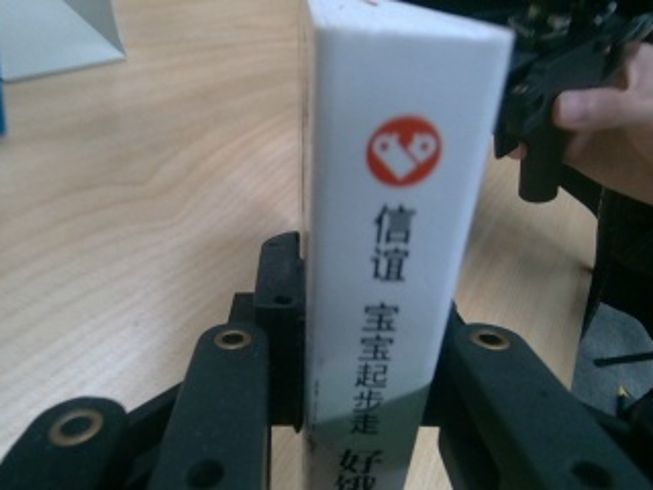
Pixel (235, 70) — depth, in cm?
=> 33.2
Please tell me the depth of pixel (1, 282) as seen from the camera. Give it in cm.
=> 16.3
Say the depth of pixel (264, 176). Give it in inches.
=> 10.8
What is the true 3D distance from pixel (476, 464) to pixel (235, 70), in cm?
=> 32.5
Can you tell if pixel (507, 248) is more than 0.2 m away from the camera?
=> yes
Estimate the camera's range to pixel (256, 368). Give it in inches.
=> 2.6
